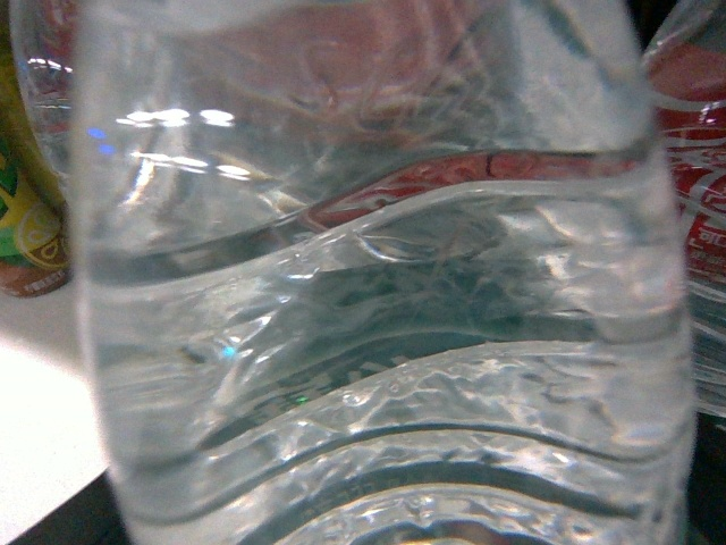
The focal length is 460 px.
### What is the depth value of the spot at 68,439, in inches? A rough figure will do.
9

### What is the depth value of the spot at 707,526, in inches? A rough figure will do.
3

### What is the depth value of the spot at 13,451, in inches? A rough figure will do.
9

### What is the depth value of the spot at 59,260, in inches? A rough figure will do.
13

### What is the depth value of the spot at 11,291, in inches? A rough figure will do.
13

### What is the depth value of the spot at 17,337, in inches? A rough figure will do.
12

